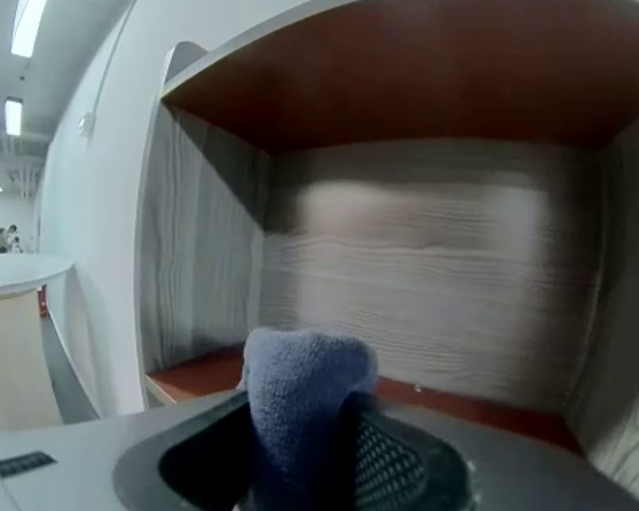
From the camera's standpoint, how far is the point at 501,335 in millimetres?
156

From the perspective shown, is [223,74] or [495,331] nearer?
[223,74]

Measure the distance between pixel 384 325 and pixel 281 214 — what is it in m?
0.149

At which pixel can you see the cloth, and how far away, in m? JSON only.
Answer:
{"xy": [301, 423], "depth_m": 0.073}

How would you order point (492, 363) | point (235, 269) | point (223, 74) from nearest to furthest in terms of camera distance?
point (223, 74) → point (492, 363) → point (235, 269)

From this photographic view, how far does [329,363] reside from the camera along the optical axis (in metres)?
0.078

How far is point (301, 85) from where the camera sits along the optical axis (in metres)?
0.136

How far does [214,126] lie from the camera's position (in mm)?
185

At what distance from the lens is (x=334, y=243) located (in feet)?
0.734

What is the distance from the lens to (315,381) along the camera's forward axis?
75mm

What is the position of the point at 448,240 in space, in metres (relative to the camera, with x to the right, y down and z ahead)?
(0.100, -0.013, 0.179)

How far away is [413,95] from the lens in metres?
0.133

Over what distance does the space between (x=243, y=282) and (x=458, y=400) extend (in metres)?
0.220

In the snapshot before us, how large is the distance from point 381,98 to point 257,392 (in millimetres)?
175

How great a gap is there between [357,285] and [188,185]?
6.41 inches

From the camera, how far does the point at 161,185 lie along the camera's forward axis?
0.502 feet

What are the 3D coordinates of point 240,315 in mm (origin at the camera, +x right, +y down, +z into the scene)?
(-82, 62, 236)

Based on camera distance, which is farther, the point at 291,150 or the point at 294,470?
the point at 291,150
